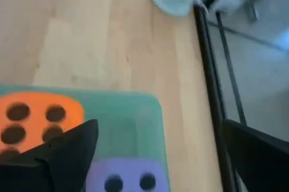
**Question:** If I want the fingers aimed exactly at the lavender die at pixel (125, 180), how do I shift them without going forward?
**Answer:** 0.025 metres to the left; 0.060 metres down

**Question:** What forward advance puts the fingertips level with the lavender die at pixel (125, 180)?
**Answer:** 0.015 metres

